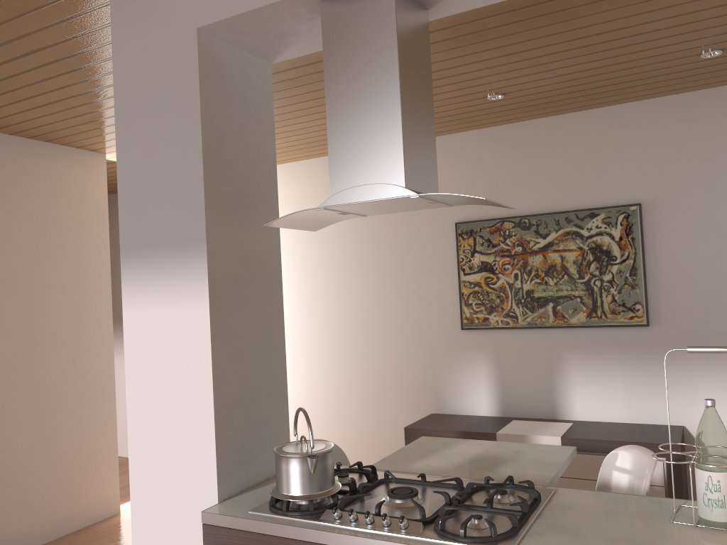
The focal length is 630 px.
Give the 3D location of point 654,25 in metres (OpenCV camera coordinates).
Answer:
(1.34, -1.13, 2.90)

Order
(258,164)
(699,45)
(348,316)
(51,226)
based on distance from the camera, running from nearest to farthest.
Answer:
(258,164)
(699,45)
(51,226)
(348,316)

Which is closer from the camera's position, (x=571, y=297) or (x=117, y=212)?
(x=571, y=297)

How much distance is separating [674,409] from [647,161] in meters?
1.60

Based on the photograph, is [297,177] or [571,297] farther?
[297,177]

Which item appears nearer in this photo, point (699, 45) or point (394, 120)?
point (394, 120)

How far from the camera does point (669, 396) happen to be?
13.2 feet

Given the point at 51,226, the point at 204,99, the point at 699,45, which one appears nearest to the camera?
the point at 204,99

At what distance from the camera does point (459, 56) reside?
10.3 ft

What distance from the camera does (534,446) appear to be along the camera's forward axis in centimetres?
306

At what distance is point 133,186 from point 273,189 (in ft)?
1.62

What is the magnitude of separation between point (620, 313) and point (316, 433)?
103 inches

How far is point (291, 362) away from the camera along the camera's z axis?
17.8 ft

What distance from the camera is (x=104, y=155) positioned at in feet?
15.7

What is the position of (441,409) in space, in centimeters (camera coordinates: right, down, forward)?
(59, 103, 477)

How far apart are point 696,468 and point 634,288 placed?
2.69 m

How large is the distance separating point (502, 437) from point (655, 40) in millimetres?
2426

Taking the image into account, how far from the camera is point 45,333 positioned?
168 inches

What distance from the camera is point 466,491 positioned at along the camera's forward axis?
1840mm

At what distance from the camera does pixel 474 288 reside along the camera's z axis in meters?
4.63

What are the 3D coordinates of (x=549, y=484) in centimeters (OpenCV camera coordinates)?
(73, 84, 249)

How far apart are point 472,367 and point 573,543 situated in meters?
3.12

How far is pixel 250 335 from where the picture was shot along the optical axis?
2179mm
